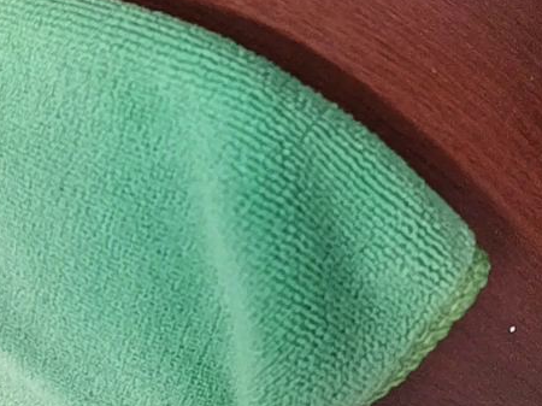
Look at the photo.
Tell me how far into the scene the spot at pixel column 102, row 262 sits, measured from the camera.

8.0 cm

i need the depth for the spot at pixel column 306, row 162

6.9 cm

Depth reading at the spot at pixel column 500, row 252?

7.9 cm

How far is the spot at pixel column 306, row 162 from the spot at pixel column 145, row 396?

6.5 cm

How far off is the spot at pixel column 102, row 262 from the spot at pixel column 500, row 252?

8.5 cm

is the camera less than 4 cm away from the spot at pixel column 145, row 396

nope

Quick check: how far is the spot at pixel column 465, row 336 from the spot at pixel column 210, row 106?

7.4 cm

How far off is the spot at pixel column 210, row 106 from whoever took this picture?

6.9 cm

